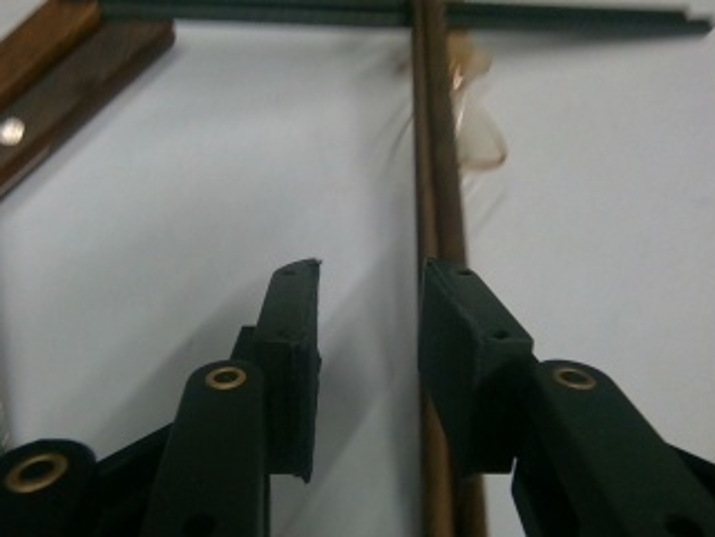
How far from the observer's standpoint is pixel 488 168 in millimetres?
162

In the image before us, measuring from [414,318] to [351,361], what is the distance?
22mm

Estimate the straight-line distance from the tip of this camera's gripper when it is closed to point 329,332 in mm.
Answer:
20

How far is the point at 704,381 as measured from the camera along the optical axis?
14.6 centimetres

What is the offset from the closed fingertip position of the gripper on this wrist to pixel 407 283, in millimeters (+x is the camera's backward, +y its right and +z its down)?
(-25, 12, -3)

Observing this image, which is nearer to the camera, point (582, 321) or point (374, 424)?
point (374, 424)

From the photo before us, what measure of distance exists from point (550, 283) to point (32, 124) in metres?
0.15

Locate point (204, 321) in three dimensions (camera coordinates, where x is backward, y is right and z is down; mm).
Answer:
(-123, -40, 14)

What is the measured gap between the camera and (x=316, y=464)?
114mm

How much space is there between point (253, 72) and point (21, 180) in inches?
3.09

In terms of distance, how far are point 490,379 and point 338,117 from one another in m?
0.11

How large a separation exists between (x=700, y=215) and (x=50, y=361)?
0.670 ft

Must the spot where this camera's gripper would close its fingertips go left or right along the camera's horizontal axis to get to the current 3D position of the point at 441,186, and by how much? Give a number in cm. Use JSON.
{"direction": "right", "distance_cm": 2.1}

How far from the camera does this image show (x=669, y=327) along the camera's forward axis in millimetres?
151

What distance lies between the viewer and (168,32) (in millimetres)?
152

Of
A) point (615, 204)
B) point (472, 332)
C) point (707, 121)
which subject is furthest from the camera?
point (707, 121)

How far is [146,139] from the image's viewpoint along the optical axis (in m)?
0.14

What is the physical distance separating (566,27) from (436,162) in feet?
0.32

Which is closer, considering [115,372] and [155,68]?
[115,372]

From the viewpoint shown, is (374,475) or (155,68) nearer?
(374,475)

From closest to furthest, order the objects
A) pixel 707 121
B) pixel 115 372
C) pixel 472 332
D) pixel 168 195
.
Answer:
pixel 472 332, pixel 115 372, pixel 168 195, pixel 707 121

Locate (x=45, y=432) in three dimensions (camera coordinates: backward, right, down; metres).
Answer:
(-0.105, -0.071, 0.037)

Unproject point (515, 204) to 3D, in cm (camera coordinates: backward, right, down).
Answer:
(-15.8, 5.0, -2.0)

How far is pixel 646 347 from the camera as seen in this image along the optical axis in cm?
14.6

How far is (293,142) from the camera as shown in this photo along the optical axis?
152mm

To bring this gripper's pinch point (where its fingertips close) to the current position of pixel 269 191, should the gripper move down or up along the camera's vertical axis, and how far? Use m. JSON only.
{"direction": "up", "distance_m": 0.030}

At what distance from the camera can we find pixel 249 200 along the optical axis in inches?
5.53
